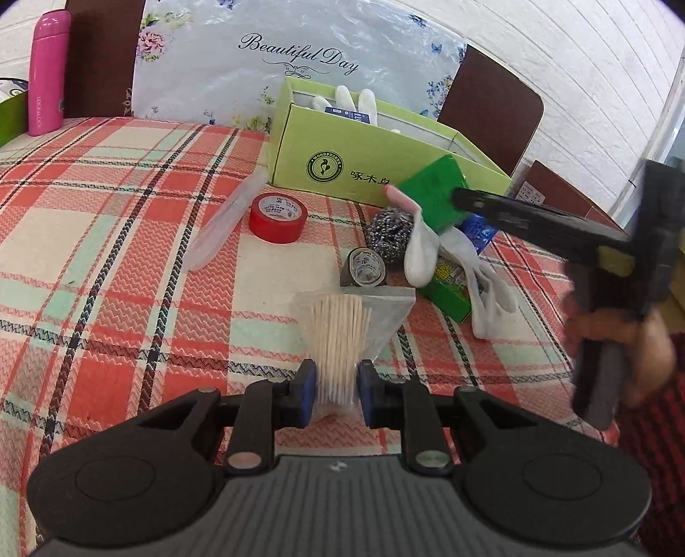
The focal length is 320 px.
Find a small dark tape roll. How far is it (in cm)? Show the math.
Location: (364, 268)
Endpoints: (343, 266), (385, 267)
Size in the image = sqrt((385 - 343)**2 + (267 - 266)**2) = 42 px
Actual size ~ 3.2 cm
Depth = focal length * actual size / size in the image = 320 * 3.2 / 42 = 24.4 cm
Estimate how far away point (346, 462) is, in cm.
6.1
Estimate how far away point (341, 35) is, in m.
0.34
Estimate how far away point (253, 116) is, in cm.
41.6
